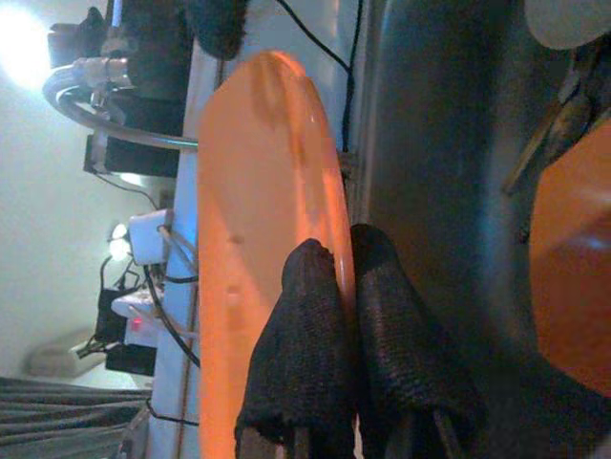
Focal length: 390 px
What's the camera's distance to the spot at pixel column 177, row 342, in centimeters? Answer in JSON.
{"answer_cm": 50}

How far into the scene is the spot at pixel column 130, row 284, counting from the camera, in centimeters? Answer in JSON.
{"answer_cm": 57}

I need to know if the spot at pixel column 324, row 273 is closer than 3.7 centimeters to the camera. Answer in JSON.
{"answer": false}

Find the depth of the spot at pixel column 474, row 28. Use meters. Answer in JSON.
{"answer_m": 0.45}

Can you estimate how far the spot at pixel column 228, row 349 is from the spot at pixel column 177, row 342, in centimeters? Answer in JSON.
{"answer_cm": 31}

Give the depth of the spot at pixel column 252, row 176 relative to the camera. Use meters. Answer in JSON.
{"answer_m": 0.19}

